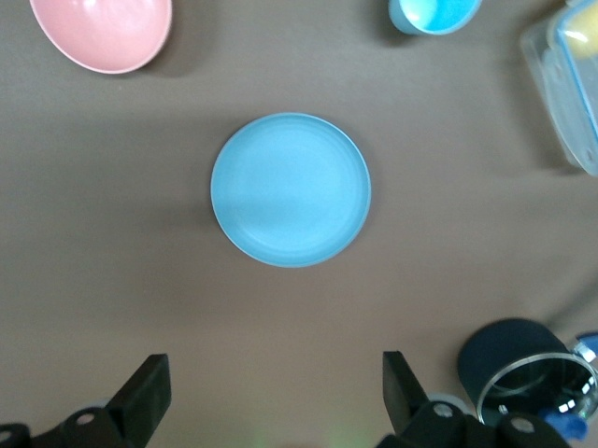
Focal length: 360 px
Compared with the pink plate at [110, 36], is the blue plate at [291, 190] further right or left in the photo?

right

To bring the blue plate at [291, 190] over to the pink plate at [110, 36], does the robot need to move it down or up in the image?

up

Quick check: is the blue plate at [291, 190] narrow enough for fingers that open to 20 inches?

Yes

